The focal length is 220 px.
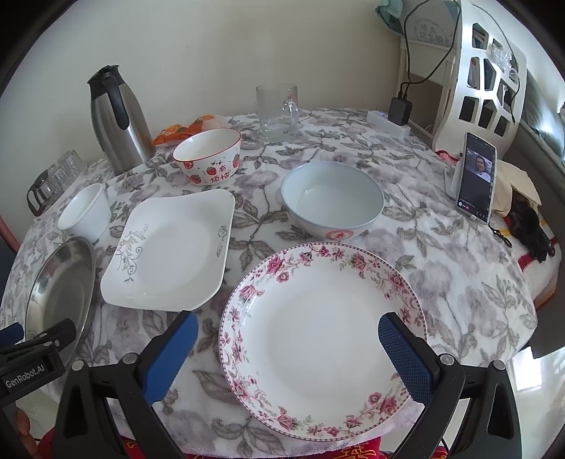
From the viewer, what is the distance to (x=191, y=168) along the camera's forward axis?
0.276 meters

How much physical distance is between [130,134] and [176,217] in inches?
11.37

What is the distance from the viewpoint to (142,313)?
199mm

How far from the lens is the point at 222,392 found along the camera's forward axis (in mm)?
154

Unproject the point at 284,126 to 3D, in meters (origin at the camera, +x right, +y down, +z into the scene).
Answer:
(-0.005, -0.238, 0.372)

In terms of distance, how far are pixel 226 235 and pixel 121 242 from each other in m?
0.159

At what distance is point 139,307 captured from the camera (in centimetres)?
17.7

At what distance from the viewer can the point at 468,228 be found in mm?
254

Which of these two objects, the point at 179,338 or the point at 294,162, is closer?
the point at 179,338

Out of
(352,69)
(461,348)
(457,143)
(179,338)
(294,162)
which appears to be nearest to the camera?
(179,338)

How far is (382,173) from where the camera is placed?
1.066ft

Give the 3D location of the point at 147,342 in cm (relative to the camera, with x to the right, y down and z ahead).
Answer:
(-14.7, 9.9, 18.0)

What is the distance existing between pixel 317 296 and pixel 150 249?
0.219 meters

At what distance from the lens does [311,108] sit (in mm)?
566

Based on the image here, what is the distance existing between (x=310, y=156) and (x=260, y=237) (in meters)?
0.195

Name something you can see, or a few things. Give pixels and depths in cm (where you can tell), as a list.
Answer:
- pale blue bowl [332,197]: 25.9 cm
- glass mug [277,113]
- stand [453,181]: 27.5 cm
- rose-rimmed round plate [321,339]: 18.3 cm

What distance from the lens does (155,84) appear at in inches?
15.80

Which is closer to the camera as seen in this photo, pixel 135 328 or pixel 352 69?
pixel 135 328
